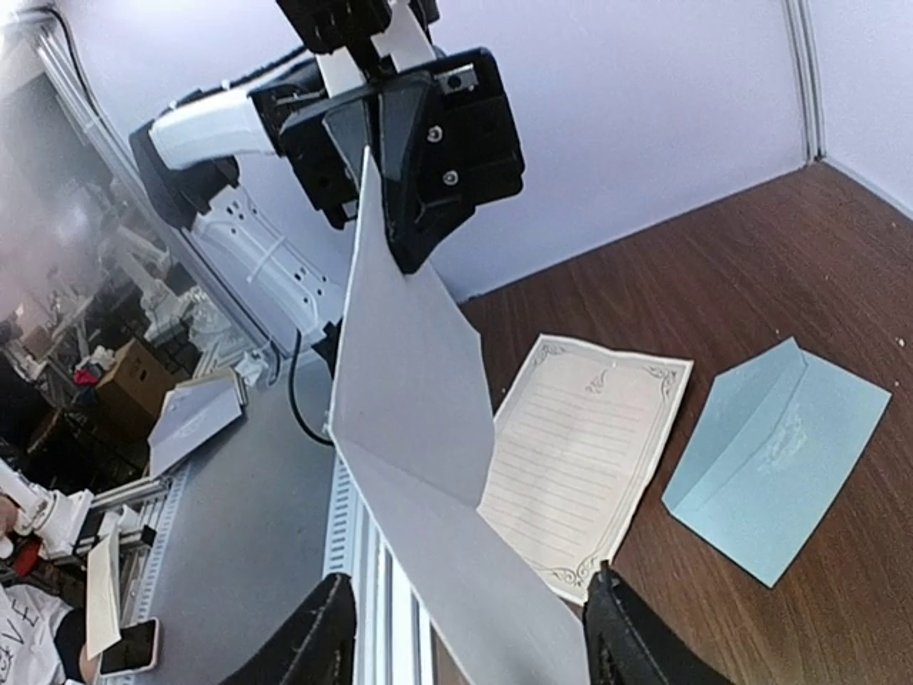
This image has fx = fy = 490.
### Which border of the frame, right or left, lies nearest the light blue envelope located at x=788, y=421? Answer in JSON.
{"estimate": "right"}

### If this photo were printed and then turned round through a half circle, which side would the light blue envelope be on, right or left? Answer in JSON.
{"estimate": "left"}

